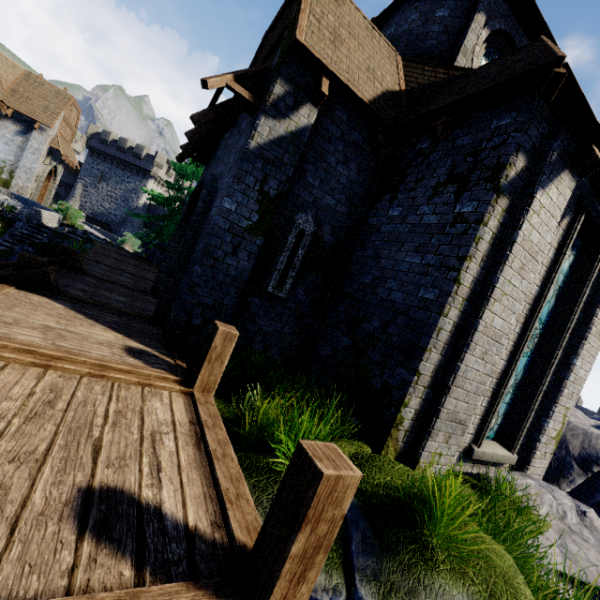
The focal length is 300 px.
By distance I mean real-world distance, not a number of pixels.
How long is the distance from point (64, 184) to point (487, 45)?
183 ft

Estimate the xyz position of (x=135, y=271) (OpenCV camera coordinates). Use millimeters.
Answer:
(-7001, -1217, 12766)

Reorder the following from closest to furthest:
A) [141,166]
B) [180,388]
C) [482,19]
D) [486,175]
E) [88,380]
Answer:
[88,380], [180,388], [486,175], [482,19], [141,166]

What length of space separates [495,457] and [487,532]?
8.00 ft

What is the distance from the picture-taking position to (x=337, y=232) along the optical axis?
271 inches

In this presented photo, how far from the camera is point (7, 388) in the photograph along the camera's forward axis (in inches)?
119

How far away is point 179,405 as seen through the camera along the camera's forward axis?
405cm

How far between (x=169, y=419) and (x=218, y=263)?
2.92m

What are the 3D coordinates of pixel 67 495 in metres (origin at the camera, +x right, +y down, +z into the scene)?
(-1.70, 1.44, 2.20)

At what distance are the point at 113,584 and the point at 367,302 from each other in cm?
510

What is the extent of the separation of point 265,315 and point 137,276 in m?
7.81

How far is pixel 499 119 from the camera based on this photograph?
485 cm

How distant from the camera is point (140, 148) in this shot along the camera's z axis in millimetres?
41094

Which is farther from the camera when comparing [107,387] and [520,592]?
[107,387]

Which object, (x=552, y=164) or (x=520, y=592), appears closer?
(x=520, y=592)

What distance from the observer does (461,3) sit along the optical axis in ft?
27.8

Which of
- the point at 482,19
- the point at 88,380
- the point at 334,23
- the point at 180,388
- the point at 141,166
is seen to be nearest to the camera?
the point at 88,380

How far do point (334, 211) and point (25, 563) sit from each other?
655 centimetres

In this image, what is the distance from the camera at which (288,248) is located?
6.32 metres

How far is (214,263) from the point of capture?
5.61 metres

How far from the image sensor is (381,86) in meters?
6.72

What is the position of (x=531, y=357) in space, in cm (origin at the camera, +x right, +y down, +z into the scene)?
(491, 122, 637)

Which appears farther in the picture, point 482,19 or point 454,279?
point 482,19
